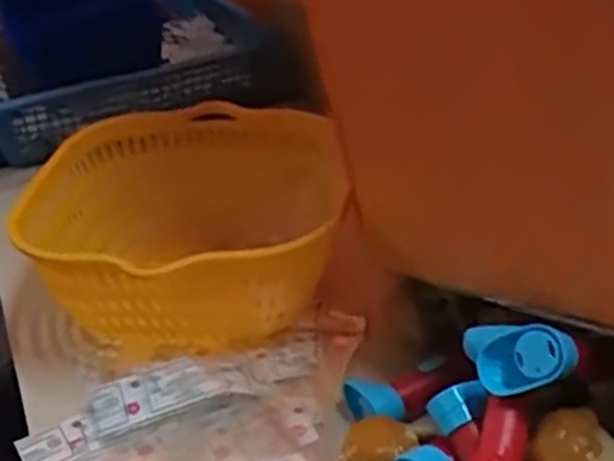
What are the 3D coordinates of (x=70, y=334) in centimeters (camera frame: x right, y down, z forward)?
(-14.8, 6.5, 52.8)

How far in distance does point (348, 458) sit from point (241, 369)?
0.094 m

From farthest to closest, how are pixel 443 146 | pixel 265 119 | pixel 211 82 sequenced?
pixel 211 82
pixel 265 119
pixel 443 146

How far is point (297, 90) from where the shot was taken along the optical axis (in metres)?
0.782

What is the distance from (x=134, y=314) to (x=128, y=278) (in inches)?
1.51

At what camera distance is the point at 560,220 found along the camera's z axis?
519 mm

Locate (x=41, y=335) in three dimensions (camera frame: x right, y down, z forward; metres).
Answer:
(-0.165, 0.065, 0.525)

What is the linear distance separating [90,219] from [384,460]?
0.942 ft

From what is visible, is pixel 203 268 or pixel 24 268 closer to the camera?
pixel 203 268

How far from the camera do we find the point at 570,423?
0.350 metres

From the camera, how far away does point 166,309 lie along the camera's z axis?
46.4 cm

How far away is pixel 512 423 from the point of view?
1.127 feet

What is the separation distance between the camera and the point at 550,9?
48.1 cm

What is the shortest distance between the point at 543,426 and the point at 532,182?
207 millimetres

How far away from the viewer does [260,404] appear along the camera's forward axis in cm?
44.3

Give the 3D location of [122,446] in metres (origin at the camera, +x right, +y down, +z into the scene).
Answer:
(-0.093, 0.109, 0.423)

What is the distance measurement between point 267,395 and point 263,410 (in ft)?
0.037

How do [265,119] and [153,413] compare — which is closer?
[153,413]

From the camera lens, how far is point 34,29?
0.699m

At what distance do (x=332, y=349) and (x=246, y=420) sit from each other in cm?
7.6

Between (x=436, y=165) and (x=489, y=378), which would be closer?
(x=489, y=378)

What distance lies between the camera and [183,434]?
0.431 m

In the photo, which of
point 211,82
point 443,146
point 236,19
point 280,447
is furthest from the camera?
point 236,19
